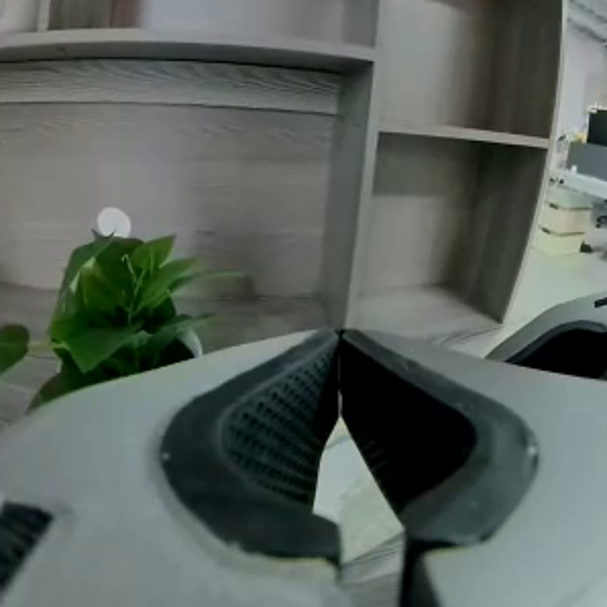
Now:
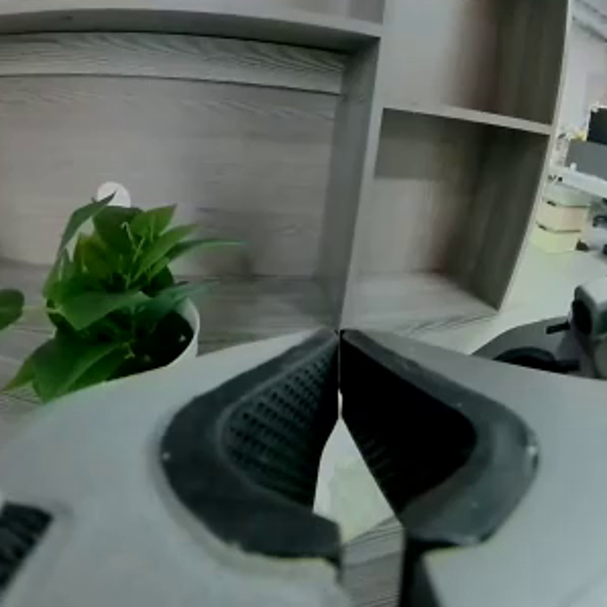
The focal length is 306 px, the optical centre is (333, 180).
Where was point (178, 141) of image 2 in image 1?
[176, 166]
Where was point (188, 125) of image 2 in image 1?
[186, 149]
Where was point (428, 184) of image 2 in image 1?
[427, 199]
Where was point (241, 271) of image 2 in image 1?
[243, 292]
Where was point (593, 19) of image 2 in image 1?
[589, 20]
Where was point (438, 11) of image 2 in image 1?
[432, 27]
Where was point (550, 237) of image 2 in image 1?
[555, 240]
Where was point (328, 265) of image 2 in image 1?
[330, 284]
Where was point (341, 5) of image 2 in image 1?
[334, 26]
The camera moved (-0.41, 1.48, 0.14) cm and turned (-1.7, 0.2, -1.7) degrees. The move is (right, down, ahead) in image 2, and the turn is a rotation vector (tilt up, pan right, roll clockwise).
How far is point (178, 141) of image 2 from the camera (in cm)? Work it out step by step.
In image 1: (176, 166)
Lens distortion: too large to triangulate
Estimated depth ≈ 36.9 cm
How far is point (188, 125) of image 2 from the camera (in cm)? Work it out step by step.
In image 1: (186, 149)
Lens distortion: too large to triangulate
Estimated depth ≈ 36.7 cm
